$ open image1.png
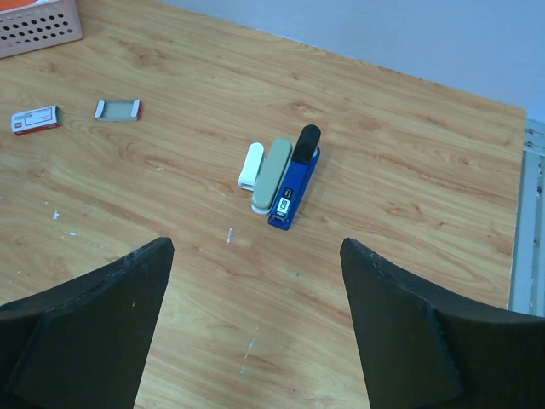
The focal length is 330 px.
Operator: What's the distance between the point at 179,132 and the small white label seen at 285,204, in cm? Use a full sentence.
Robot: The vector from the point at 179,132 to the small white label seen at 285,204 has a length of 22.7 centimeters.
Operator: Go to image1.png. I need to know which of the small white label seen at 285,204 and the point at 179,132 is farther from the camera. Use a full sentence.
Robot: Comparing the point at 179,132 and the small white label seen at 285,204, the more distant object is the point at 179,132.
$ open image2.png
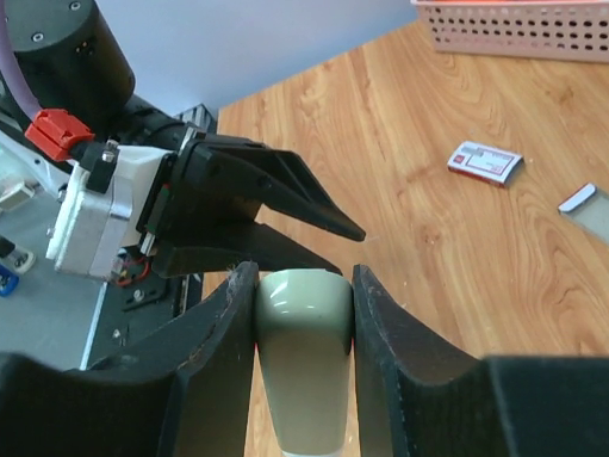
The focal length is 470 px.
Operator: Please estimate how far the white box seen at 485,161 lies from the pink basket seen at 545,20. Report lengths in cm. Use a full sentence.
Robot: In the real scene, the white box seen at 485,161 and the pink basket seen at 545,20 are separated by 18.3 centimeters, point to point.
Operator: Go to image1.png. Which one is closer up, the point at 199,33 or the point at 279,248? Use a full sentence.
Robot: Between the point at 199,33 and the point at 279,248, the lens is nearest to the point at 279,248.
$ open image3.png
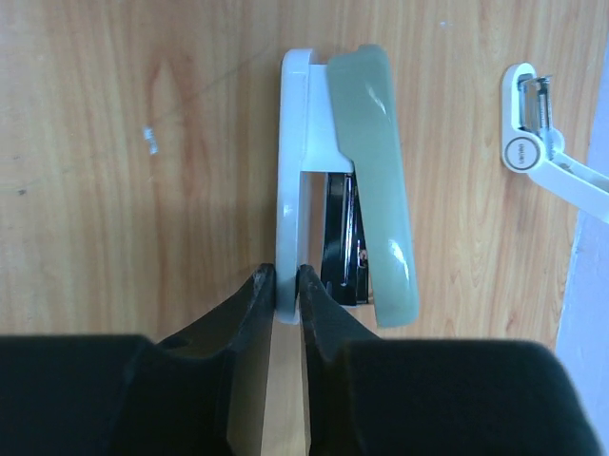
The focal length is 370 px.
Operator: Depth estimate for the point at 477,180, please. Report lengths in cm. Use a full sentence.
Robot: Relative to the camera, the point at 477,180 sits at a depth of 23.5 centimeters.
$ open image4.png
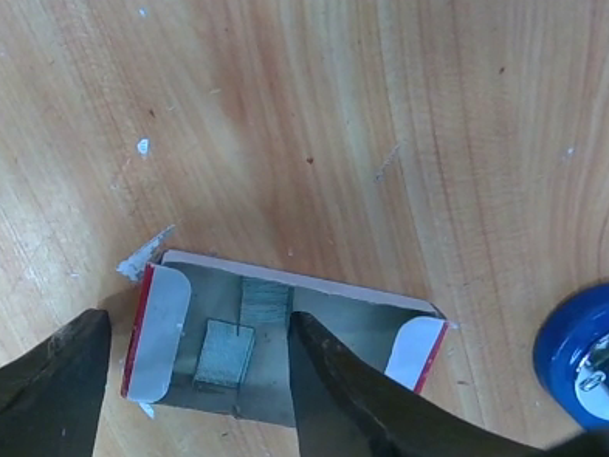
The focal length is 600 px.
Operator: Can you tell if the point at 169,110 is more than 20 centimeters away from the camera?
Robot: nope
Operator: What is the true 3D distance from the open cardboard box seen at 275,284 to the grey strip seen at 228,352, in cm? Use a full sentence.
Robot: The vector from the open cardboard box seen at 275,284 to the grey strip seen at 228,352 has a length of 2.1 centimeters.
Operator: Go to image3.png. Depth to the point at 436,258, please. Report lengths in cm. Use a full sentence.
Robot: The distance from the camera to the point at 436,258 comes out to 22.5 centimeters.
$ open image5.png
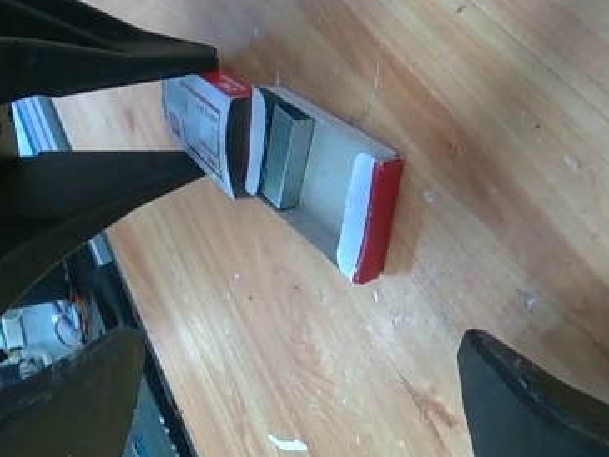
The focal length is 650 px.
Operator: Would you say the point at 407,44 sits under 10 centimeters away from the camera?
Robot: nope
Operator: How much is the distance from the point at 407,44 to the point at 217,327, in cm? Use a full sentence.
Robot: The estimated distance from the point at 217,327 to the point at 407,44 is 18.4 centimeters.
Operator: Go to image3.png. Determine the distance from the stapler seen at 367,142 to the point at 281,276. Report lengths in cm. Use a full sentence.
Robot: The real-world distance between the stapler seen at 367,142 and the point at 281,276 is approximately 5.8 centimeters.
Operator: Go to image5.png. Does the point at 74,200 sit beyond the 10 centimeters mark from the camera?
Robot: yep
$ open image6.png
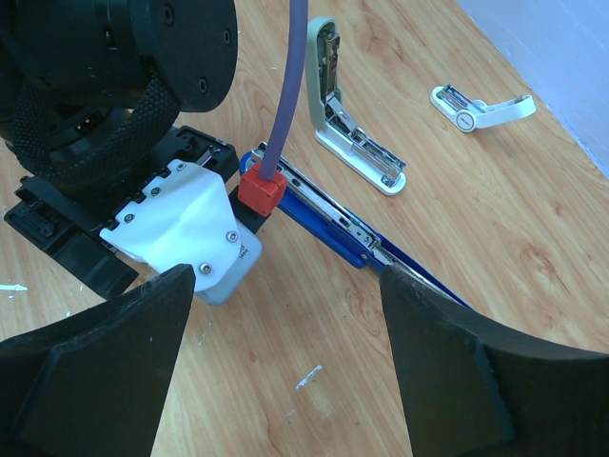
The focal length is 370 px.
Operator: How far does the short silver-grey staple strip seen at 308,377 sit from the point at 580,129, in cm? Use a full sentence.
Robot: The actual distance between the point at 580,129 and the short silver-grey staple strip seen at 308,377 is close to 42.3 centimeters.
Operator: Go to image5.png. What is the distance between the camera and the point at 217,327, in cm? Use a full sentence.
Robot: The camera is separated from the point at 217,327 by 31.1 centimeters.
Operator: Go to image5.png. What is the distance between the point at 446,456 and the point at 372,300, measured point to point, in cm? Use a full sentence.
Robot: The direct distance between the point at 446,456 and the point at 372,300 works out to 5.0 centimeters.
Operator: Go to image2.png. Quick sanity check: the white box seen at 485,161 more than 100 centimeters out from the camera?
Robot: nope
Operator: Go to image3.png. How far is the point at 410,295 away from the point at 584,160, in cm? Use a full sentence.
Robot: The distance of the point at 410,295 from the point at 584,160 is about 27.9 centimeters.
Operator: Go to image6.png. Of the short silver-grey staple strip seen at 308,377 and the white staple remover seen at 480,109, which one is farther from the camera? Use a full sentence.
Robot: Of the white staple remover seen at 480,109 and the short silver-grey staple strip seen at 308,377, the one farther from the camera is the white staple remover.
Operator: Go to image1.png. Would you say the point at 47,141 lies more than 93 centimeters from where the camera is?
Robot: nope
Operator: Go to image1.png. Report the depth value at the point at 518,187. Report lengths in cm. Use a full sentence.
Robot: The distance from the camera to the point at 518,187 is 50.6 centimeters.
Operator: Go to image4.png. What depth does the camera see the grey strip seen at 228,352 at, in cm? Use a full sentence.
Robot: By my estimate, the grey strip seen at 228,352 is 14.8 centimeters from the camera.
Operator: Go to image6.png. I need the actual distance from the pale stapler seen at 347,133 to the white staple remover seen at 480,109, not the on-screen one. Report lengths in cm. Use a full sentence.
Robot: The distance of the pale stapler seen at 347,133 from the white staple remover seen at 480,109 is about 16.0 centimeters.
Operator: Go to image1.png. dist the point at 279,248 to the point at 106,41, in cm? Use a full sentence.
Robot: A straight line from the point at 279,248 to the point at 106,41 would be 52.6 centimeters long.
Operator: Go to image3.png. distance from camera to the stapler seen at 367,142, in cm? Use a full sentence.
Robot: The estimated depth of the stapler seen at 367,142 from the camera is 13.1 centimeters.
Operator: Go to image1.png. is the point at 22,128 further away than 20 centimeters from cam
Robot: yep
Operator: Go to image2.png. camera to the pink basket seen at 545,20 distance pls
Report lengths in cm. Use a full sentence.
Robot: The depth of the pink basket seen at 545,20 is 49.5 centimeters.
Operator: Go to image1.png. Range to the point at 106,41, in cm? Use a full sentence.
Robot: The camera is separated from the point at 106,41 by 63.1 centimeters.
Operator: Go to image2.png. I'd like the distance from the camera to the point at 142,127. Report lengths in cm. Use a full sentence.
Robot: Looking through the camera, the point at 142,127 is about 29.5 centimeters away.
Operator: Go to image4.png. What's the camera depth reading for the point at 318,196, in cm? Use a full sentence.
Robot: The estimated depth of the point at 318,196 from the camera is 14.2 centimeters.
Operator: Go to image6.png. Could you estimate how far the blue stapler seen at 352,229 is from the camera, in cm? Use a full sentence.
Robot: The blue stapler seen at 352,229 lies at roughly 32.1 centimeters from the camera.
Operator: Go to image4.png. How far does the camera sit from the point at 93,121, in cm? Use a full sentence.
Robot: The point at 93,121 appears at a camera distance of 13.0 centimeters.
